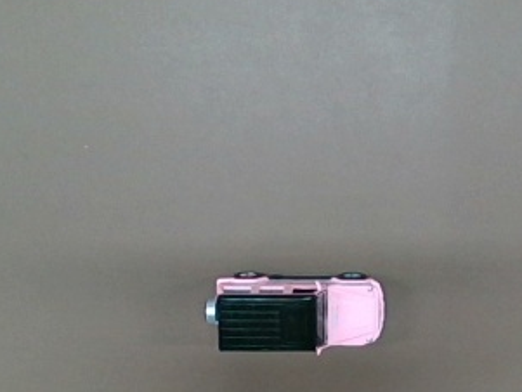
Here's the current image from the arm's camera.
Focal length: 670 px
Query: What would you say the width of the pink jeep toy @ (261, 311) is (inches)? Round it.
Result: Around 2 in across.
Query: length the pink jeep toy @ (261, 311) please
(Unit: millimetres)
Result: close to 130 mm
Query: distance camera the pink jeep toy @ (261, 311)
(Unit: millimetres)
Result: Around 474 mm.
